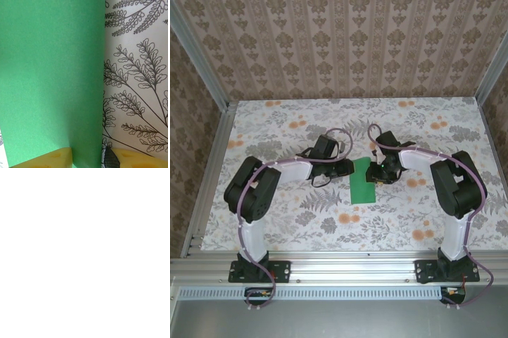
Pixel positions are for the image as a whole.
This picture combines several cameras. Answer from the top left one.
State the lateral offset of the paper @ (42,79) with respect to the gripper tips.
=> 2.9 centimeters to the left, more or less.
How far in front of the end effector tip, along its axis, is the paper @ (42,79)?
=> Still 1.6 centimeters.
